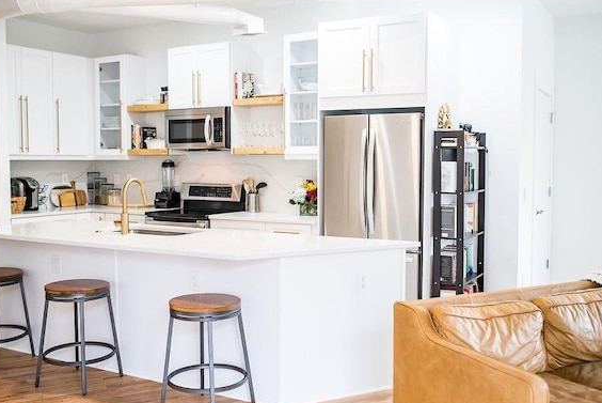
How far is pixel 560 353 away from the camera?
326cm

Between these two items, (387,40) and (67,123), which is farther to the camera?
(67,123)

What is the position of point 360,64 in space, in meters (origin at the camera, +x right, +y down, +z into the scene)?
(0.47, -1.08, 5.23)

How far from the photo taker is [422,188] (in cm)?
503

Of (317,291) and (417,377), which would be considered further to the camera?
(317,291)

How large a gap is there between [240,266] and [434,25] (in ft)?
8.24

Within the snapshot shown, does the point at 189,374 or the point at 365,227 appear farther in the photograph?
the point at 365,227

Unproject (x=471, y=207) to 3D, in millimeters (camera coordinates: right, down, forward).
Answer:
(1361, 51, 5305)

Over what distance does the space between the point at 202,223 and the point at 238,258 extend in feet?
8.62

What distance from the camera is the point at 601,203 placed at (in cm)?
636

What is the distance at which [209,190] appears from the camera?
6.64 meters

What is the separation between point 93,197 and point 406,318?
532cm

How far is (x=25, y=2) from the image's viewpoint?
15.5 feet

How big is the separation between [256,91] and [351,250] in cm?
277

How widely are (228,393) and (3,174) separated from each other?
332cm

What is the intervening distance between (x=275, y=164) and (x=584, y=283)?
3.36m

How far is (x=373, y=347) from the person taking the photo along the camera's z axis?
3942 millimetres

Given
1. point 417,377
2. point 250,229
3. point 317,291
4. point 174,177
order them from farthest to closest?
point 174,177
point 250,229
point 317,291
point 417,377

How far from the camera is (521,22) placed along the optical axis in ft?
17.3

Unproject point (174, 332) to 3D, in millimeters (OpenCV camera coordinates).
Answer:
(-766, 795, 3997)

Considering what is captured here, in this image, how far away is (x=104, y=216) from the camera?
6747 millimetres

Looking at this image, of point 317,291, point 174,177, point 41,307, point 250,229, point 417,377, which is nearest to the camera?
point 417,377

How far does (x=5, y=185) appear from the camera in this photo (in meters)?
5.91
